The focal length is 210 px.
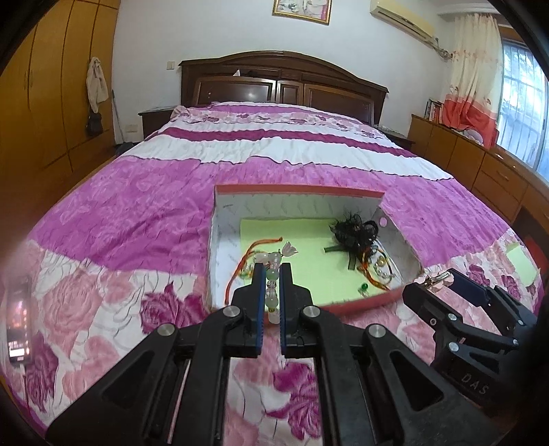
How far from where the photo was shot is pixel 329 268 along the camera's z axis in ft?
0.932

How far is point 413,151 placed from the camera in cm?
188.9

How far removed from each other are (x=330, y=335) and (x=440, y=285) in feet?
0.393

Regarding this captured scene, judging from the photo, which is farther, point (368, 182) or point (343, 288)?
point (368, 182)

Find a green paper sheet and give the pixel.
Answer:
(522, 262)

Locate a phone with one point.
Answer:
[19,316]

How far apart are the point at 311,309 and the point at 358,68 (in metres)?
2.311

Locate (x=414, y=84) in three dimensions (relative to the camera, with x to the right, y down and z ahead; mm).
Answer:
(1636, -1534, 1618)

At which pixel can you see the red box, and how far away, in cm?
(299, 188), 29.3 cm

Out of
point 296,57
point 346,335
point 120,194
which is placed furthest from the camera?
point 296,57

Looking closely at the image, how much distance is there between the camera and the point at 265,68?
5.117 ft

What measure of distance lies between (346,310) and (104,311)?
11.12 inches

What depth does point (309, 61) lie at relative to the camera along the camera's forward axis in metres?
1.528

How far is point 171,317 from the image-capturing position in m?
0.193

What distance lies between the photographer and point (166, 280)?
0.235 meters

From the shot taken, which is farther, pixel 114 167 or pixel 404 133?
pixel 404 133

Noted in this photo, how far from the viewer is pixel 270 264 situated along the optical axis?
0.132 m

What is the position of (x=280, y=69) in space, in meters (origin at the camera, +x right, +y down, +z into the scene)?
(0.089, -1.367, 1.573)

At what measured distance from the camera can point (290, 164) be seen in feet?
1.875

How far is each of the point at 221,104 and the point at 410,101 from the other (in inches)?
81.46
